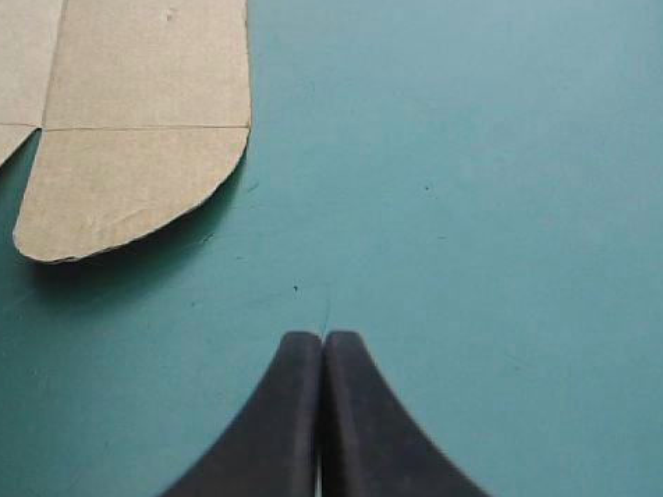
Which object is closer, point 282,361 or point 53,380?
point 282,361

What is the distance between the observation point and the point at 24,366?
0.858ft

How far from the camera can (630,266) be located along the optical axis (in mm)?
306

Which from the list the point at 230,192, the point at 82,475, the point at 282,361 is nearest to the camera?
the point at 282,361

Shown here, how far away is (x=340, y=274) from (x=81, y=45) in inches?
7.38

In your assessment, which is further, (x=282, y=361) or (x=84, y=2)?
(x=84, y=2)

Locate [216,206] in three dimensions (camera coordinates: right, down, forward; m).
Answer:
(-0.052, -0.019, 0.306)

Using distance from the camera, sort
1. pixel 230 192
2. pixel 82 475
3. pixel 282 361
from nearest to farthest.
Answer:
1. pixel 282 361
2. pixel 82 475
3. pixel 230 192

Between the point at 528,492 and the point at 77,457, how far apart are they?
15.8 centimetres

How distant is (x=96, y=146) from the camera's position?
0.31m

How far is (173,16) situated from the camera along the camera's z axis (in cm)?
37.0

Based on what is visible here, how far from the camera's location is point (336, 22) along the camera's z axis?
379 millimetres

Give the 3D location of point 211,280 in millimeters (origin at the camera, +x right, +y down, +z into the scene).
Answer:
(-50, 13, 287)

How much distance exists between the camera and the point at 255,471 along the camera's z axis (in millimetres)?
78

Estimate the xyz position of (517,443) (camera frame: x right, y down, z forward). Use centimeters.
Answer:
(6.8, 7.1, 26.1)

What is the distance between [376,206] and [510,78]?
0.12 meters

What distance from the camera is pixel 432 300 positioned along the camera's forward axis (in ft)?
0.95

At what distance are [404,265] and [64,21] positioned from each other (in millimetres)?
225

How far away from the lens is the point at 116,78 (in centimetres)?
34.0

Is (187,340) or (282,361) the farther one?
(187,340)

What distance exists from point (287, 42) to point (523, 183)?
146 millimetres

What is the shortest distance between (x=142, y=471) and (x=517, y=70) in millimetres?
269

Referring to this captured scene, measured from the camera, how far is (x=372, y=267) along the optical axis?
295 mm
